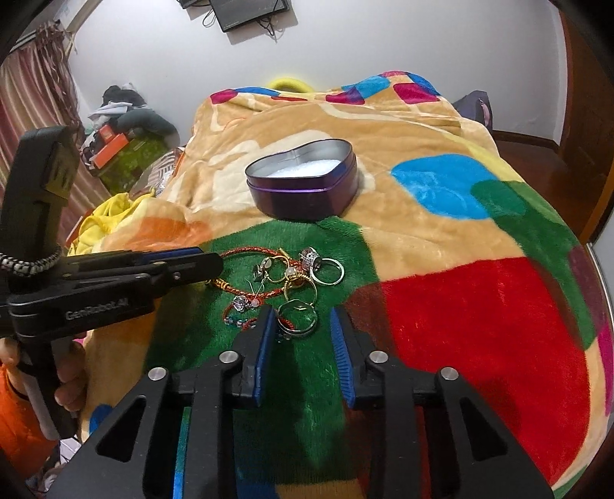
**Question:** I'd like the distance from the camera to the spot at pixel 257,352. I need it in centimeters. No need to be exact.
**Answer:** 8 cm

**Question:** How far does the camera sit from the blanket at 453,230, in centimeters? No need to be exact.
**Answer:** 13 cm

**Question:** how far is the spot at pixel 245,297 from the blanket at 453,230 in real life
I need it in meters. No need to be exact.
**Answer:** 0.14 m

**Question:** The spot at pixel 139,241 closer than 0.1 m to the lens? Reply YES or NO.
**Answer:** NO

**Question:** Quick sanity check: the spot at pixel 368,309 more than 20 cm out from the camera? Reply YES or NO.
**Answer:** NO

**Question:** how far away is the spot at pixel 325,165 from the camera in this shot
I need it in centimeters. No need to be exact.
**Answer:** 20 cm

